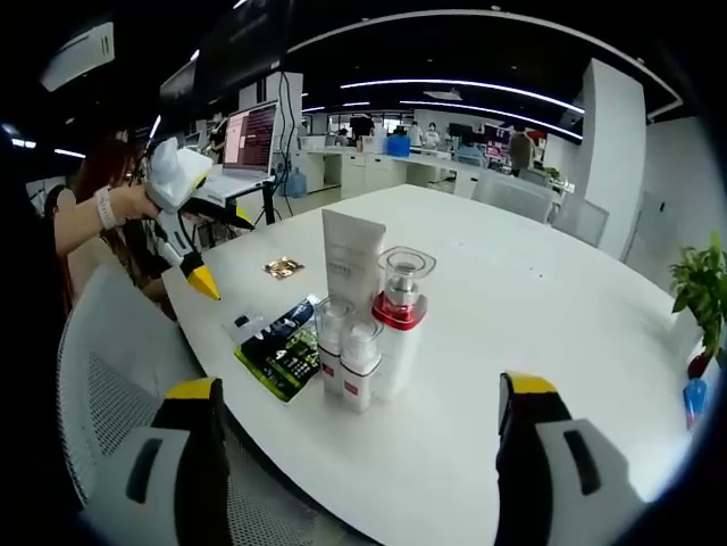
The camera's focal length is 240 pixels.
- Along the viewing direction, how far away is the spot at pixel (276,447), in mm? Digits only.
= 179
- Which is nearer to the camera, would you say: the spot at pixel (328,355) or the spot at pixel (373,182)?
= spot at pixel (328,355)
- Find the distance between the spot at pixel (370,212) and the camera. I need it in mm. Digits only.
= 763
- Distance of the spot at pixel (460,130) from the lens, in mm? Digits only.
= 4004
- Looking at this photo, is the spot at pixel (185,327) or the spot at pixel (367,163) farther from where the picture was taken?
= spot at pixel (367,163)
